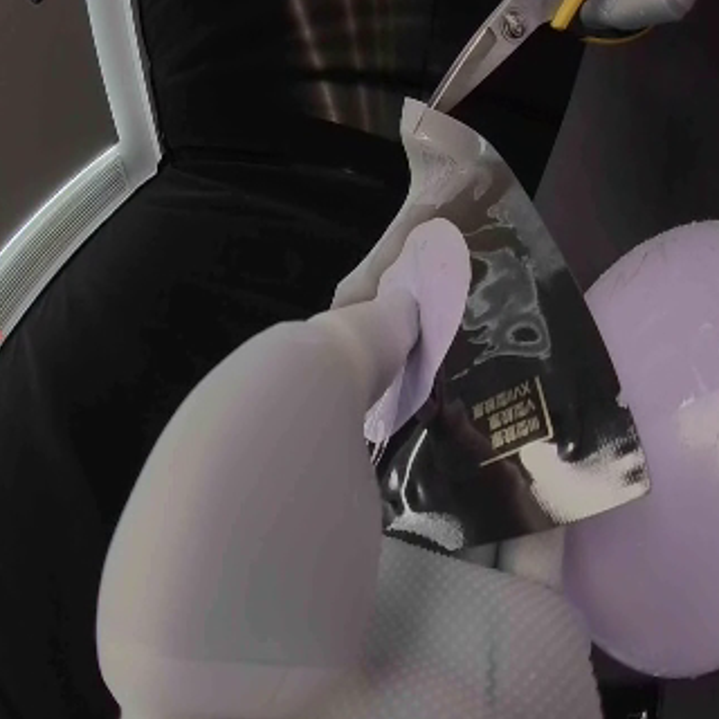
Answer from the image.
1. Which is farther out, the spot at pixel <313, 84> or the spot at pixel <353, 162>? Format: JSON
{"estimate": "spot at pixel <353, 162>"}
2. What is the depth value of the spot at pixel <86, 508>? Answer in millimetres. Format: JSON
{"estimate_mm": 509}
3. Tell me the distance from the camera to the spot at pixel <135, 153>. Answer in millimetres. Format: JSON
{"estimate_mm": 1129}
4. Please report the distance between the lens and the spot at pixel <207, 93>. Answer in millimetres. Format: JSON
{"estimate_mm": 1044}
